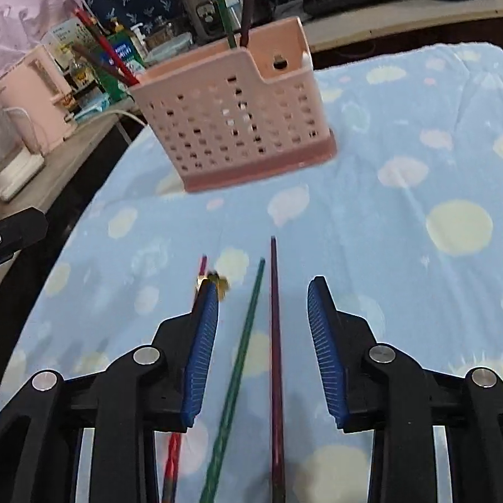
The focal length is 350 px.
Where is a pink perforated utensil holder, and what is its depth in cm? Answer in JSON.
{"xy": [238, 120], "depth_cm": 33.9}
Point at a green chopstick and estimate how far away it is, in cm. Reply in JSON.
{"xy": [238, 376], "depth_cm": 21.8}
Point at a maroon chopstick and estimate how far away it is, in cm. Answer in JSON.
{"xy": [276, 387], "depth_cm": 20.3}
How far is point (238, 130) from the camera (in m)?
0.347
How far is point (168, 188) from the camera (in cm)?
43.4
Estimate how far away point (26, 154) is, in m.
0.672
